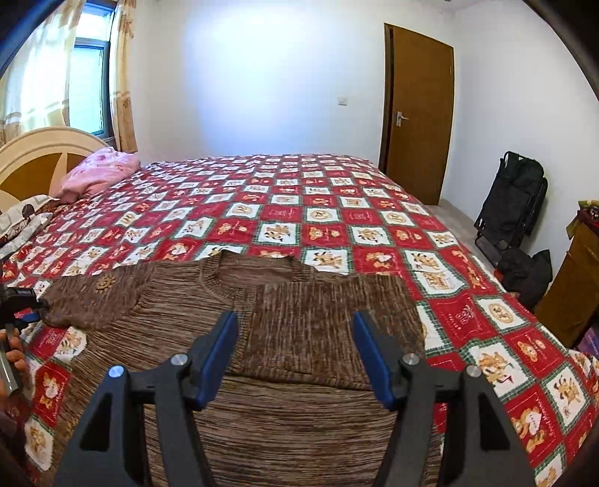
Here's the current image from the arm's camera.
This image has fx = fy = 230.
The range from the camera to the brown door located at (419,112) is sixty-nine inches.
The brown knit sweater located at (168,311) has a depth from the camera of eleven inches.
The spot at pixel (361,151) is at a depth of eighty-three inches.
The real-world distance between the brown knit sweater located at (168,311) and the brown door located at (419,112) is approximately one hundred two inches.
The camera sees the spot at pixel (444,97) at a depth of sixty-four inches.
In this photo, of the spot at pixel (176,362) and the spot at pixel (245,186), the one closer to the camera is the spot at pixel (176,362).
In this image, the depth of the spot at pixel (286,123) is roughly seventy-six inches.
